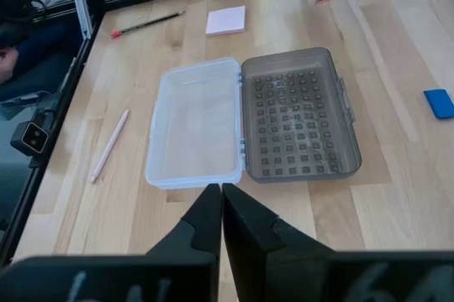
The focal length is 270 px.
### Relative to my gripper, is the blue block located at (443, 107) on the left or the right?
right

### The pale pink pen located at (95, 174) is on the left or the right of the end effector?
left

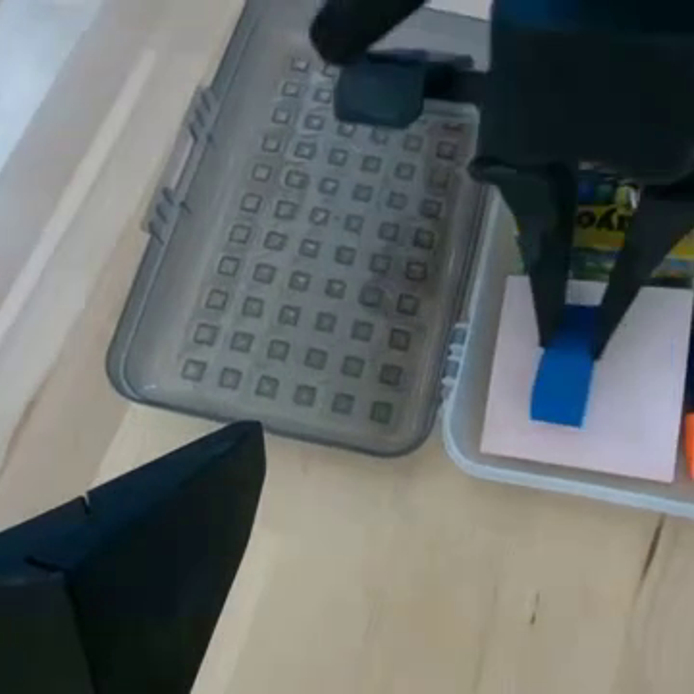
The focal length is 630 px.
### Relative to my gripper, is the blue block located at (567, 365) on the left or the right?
right

